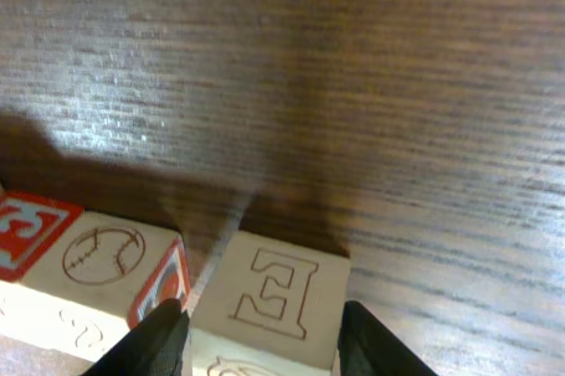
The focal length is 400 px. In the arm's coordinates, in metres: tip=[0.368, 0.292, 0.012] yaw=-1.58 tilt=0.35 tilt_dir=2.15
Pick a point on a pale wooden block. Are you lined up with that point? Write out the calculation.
Pale wooden block: pixel (270, 305)
Where the gripper would land: (258, 320)
Error right in the picture: about 0.004 m
Error up in the picture: about 0.011 m
Picture right, in the arm's axes = (cos(yaw), sin(yaw)) = (cos(-1.58), sin(-1.58)) = (-0.009, -1.000)
Picture up, in the arm's axes = (-sin(yaw), cos(yaw)) = (1.000, -0.009)
Move = error right * picture right + error up * picture up = 0.004 * (-0.009, -1.000) + 0.011 * (1.000, -0.009) = (0.011, -0.004) m
Target = tip + move = (0.368, 0.292) + (0.011, -0.004) = (0.379, 0.288) m
Distance to move = sqrt(0.011^2 + (-0.004)^2) = 0.012 m
Lined up (within 0.02 m)? 0.012 < 0.02, so yes
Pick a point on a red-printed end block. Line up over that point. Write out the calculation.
Red-printed end block: pixel (3, 241)
Where the gripper would land: (258, 320)
Error right in the picture: about -0.071 m
Error up in the picture: about 0.005 m
Picture right, in the arm's axes = (cos(yaw), sin(yaw)) = (cos(-1.58), sin(-1.58)) = (-0.009, -1.000)
Picture up, in the arm's axes = (-sin(yaw), cos(yaw)) = (1.000, -0.009)
Move = error right * picture right + error up * picture up = -0.071 * (-0.009, -1.000) + 0.005 * (1.000, -0.009) = (0.006, 0.071) m
Target = tip + move = (0.368, 0.292) + (0.006, 0.071) = (0.374, 0.363) m
Distance to move = sqrt(0.006^2 + 0.071^2) = 0.071 m
Already lined up (within 0.02 m)? 0.071 >= 0.02, so no
